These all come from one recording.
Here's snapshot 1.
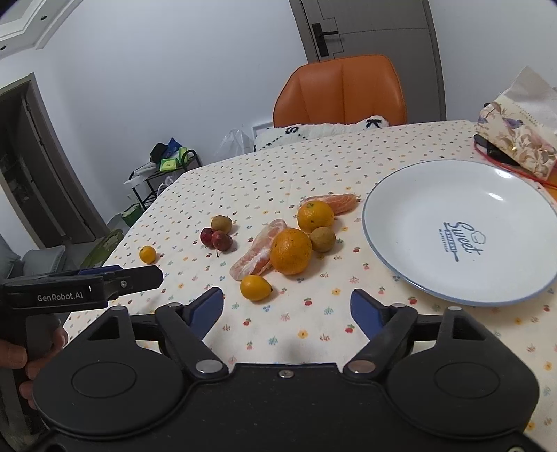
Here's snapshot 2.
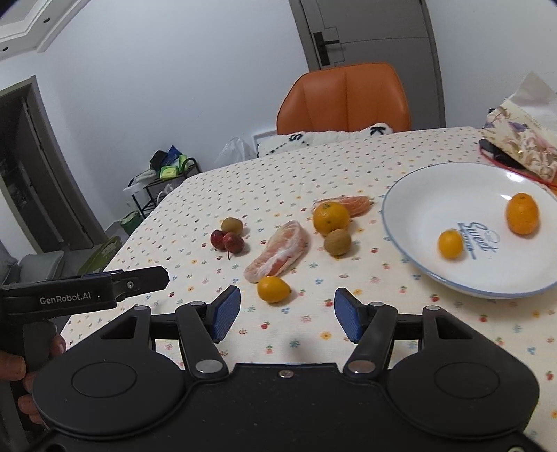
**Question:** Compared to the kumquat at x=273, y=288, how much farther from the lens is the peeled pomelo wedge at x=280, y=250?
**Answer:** around 37 millimetres

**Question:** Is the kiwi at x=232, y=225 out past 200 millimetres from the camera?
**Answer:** yes

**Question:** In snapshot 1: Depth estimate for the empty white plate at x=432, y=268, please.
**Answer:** around 199 millimetres

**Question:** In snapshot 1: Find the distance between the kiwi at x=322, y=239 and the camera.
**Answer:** around 251 millimetres

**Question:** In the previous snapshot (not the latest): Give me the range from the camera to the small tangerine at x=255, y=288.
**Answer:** around 228 millimetres

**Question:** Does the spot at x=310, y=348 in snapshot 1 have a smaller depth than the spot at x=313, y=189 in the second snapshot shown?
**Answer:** yes

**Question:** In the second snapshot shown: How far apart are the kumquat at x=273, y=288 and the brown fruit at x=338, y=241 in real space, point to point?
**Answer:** around 76 millimetres

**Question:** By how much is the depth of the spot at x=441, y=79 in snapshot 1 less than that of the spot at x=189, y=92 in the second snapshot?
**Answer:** 310 millimetres

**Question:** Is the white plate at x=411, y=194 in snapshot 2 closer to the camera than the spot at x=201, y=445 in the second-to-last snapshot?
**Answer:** no

